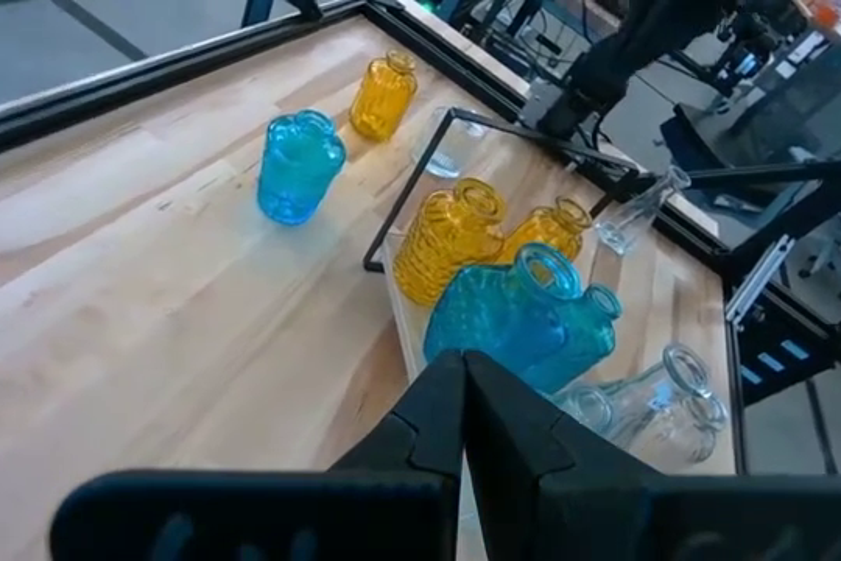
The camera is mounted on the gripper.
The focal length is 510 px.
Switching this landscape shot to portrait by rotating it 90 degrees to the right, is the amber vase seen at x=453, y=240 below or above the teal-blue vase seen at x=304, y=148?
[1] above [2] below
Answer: [2]
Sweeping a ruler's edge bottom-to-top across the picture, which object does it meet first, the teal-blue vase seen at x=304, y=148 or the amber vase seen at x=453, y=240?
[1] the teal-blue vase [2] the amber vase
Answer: [2]
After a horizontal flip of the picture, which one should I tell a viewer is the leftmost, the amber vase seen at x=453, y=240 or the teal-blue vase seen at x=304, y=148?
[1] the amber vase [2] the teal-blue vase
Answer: [1]
